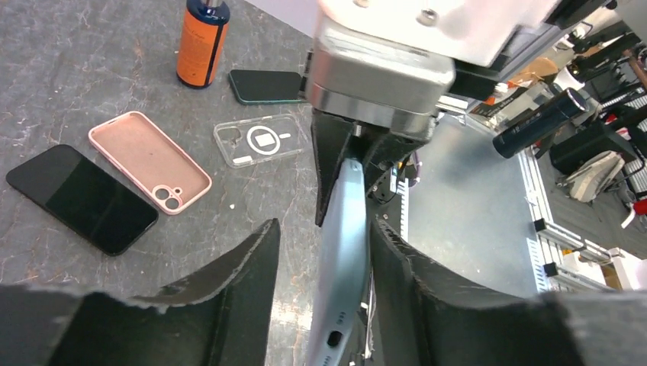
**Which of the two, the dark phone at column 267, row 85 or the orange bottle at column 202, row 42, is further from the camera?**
the dark phone

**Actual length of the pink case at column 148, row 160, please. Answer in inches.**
approximately 6.2 in

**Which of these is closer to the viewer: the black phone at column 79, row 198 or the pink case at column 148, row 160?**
the black phone

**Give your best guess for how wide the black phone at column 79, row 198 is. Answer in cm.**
approximately 7.3 cm

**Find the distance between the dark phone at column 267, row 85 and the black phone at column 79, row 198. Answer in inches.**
approximately 13.5 in

